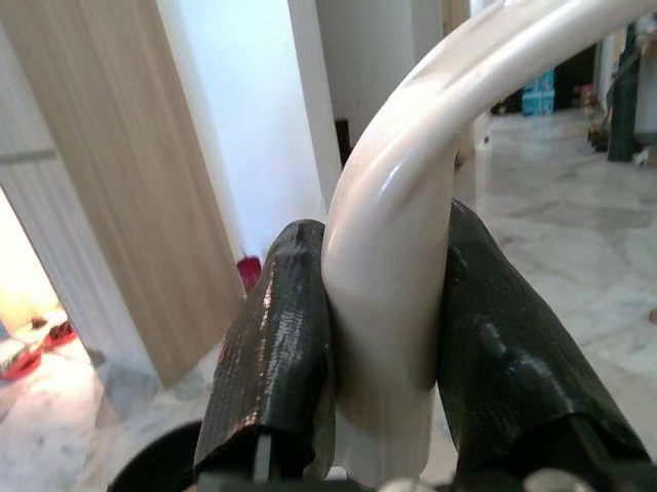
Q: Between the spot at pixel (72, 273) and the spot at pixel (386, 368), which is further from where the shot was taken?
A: the spot at pixel (72, 273)
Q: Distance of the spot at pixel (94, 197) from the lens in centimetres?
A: around 103.2 cm
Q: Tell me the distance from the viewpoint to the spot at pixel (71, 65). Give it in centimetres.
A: around 97.0 cm
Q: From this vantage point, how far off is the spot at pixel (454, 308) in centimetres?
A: around 6.0 cm
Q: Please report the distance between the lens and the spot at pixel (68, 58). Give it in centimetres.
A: around 96.3 cm
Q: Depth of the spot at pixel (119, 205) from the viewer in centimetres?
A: around 108.8 cm
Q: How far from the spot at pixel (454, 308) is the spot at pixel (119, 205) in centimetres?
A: around 117.8 cm
